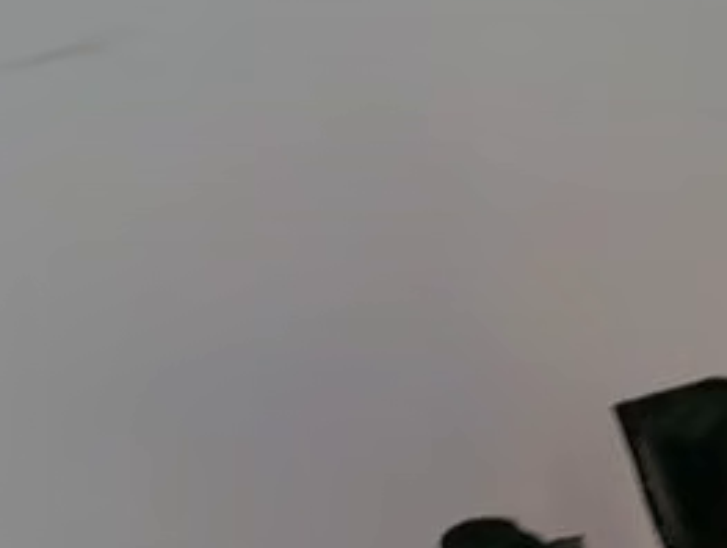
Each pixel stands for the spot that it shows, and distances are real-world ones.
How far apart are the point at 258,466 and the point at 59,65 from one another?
17.3 centimetres

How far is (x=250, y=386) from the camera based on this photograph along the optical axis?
44.5 cm

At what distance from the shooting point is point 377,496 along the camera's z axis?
46.5 cm

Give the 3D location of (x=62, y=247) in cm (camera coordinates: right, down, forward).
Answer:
(-11.3, -0.9, 42.0)

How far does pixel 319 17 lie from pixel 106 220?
113mm

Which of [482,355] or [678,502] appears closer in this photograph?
[678,502]

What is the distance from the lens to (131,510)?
0.44 metres

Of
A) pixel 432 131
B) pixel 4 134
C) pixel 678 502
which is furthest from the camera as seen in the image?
pixel 432 131

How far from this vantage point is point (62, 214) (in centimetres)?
41.9

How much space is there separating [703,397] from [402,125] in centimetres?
16.4

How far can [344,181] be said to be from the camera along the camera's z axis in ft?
1.46

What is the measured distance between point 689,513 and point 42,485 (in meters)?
0.24

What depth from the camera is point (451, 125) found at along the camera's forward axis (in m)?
0.46

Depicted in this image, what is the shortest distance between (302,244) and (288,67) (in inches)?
2.71

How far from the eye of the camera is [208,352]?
439 mm

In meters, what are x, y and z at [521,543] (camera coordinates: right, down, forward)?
(0.051, 0.087, 0.342)

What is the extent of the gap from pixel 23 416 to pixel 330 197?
0.15 m

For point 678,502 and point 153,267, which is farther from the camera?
point 153,267

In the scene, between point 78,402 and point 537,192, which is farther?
point 537,192

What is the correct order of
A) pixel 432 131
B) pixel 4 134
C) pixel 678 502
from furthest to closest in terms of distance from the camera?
1. pixel 432 131
2. pixel 4 134
3. pixel 678 502

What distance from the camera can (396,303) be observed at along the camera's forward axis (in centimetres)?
45.7

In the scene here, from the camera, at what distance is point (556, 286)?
476mm

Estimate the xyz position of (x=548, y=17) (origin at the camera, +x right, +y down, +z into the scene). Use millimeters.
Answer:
(77, -105, 460)
